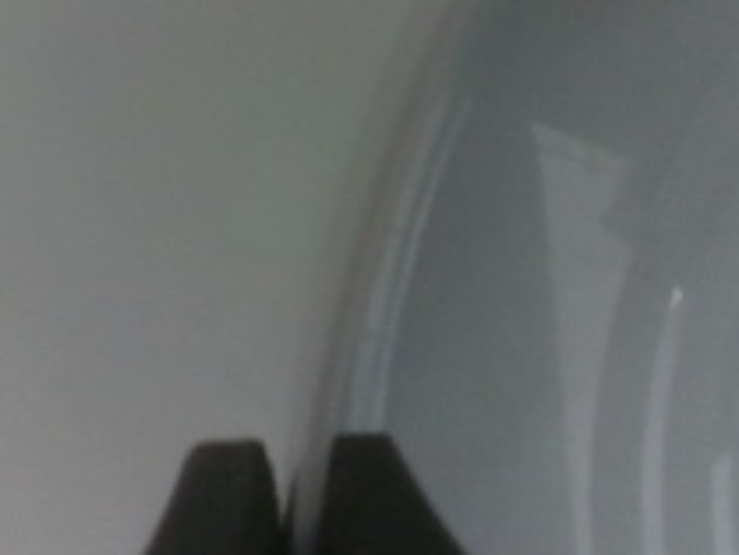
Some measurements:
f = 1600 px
distance from camera to the point at (x=733, y=415)? Use a full sentence.
Measured from the camera, the point at (x=733, y=415) is 0.148 metres away.
Tell which is farther away: the point at (x=638, y=231) or the point at (x=5, y=493). Use a full sentence.
Looking at the point at (x=638, y=231) and the point at (x=5, y=493), the one further back is the point at (x=5, y=493).
Pick the nearer of the point at (x=638, y=118) and the point at (x=228, y=224). Use a full sentence.
Of the point at (x=638, y=118) and the point at (x=228, y=224), the one in front from the camera's view is the point at (x=638, y=118).
How far back from the lens is the point at (x=118, y=309)? Use a full sentence.
The z-distance from the camera to the point at (x=118, y=309) is 0.236 metres.
What is the depth value of the point at (x=65, y=65)? Use a full sentence.
The distance between the lens and the point at (x=65, y=65) is 0.232 metres.
Estimate the true distance between the point at (x=65, y=65) and the point at (x=118, y=309). Use a full sentence.
Measured in 3D, the distance from the point at (x=65, y=65) to the point at (x=118, y=309) is 0.037 metres.
